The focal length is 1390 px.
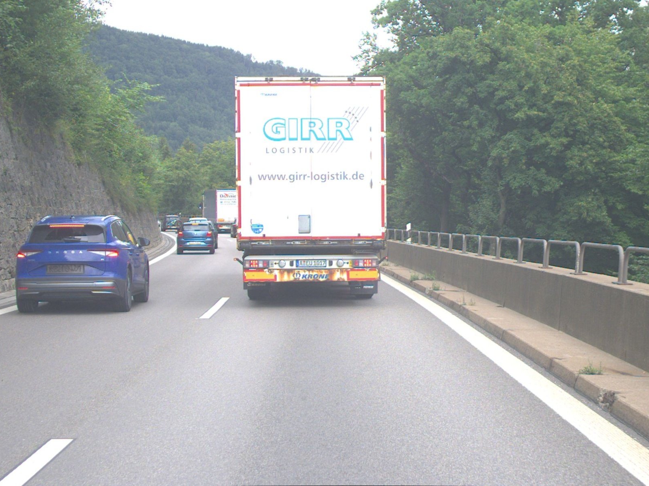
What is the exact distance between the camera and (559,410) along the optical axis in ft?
35.7

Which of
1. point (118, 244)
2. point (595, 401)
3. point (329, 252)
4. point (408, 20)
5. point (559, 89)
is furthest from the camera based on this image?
point (408, 20)

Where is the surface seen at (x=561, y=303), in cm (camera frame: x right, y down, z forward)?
(303, 78, 1779)

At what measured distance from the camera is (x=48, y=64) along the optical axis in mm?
33710

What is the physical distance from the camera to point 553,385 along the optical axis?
1260 cm

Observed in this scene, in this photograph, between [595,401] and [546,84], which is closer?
[595,401]

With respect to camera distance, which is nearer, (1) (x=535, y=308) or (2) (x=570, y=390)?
(2) (x=570, y=390)

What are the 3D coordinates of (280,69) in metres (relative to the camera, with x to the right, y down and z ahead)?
(-0.73, -2.82, 22.80)

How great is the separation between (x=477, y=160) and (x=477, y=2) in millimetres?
7434

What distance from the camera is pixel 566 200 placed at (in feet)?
192

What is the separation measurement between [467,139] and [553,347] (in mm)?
48508

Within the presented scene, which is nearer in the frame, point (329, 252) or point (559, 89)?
point (329, 252)

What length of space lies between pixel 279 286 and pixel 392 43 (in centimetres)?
5245

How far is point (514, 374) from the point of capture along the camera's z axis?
13.5 metres

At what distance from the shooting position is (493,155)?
194ft

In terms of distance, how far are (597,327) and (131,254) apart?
9.03 m

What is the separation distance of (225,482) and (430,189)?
2786 inches

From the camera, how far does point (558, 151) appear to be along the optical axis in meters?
53.1

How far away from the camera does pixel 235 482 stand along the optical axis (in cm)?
805

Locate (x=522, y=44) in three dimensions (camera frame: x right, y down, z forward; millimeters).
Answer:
(7736, -7713, 54184)

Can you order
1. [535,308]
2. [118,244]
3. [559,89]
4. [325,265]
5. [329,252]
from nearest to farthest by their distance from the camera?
[535,308]
[118,244]
[325,265]
[329,252]
[559,89]

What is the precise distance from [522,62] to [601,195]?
237 inches

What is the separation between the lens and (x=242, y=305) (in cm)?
2475
